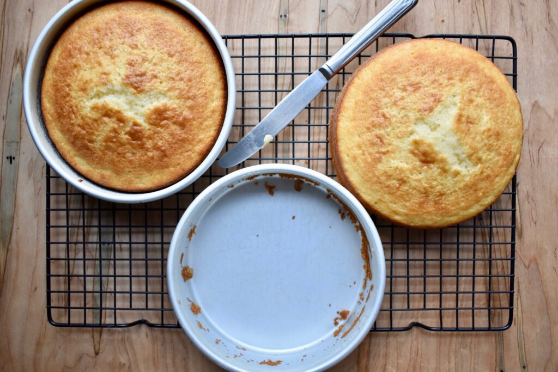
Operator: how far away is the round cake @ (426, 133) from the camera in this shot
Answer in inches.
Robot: 18.5 inches.
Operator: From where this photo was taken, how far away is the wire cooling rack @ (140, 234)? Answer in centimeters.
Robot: 52.4 centimeters.
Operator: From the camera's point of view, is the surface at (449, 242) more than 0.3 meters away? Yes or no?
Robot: Yes.
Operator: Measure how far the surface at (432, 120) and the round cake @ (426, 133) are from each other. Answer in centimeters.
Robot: 1.2 centimeters.
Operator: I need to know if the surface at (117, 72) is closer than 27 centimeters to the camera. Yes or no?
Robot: No.
